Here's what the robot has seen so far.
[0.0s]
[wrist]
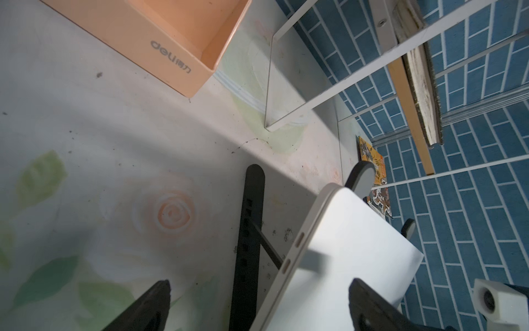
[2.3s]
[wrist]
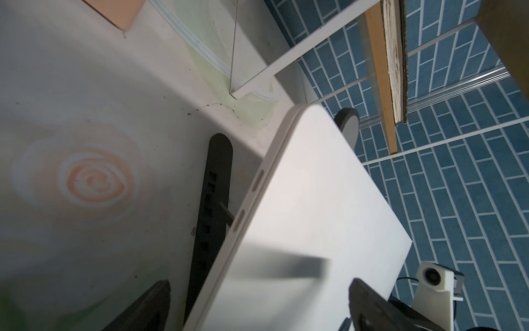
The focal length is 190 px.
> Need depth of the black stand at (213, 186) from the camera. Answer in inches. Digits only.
6.5
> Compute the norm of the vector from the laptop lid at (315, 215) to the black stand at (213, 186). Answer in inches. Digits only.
4.1
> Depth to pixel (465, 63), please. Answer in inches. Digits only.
22.2
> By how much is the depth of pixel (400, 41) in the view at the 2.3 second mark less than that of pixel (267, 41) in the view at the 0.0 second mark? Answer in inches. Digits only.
4.9
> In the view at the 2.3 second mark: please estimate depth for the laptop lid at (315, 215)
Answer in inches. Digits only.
3.4
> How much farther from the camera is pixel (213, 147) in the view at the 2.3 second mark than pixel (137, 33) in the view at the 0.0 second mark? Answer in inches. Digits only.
2.1
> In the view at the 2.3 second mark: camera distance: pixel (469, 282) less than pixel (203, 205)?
no
